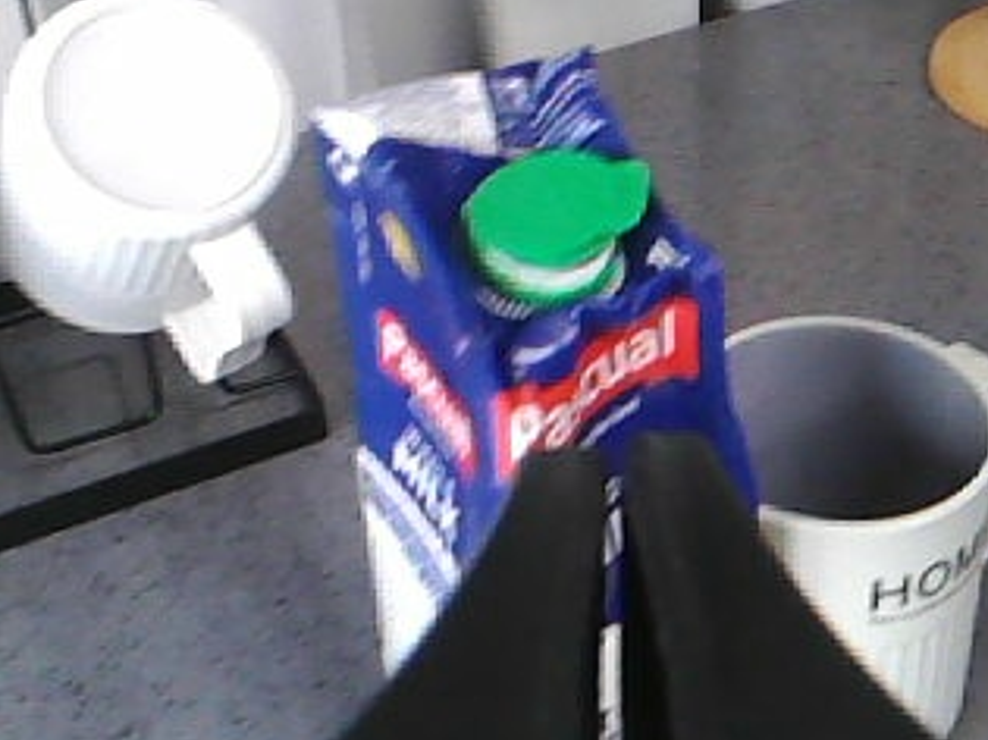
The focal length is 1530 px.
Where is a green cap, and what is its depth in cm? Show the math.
Pixel: (547, 217)
Endpoints: (465, 228), (632, 228)
Size in pixels = 632 - 465 = 167 px
Actual size ~ 3.2 cm
Depth = focal length * actual size / size in pixels = 1530 * 3.2 / 167 = 29.3 cm
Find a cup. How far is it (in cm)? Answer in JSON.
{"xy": [152, 108], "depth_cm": 41.1}
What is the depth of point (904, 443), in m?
0.404
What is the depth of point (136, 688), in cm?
43.7
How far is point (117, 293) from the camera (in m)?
0.446
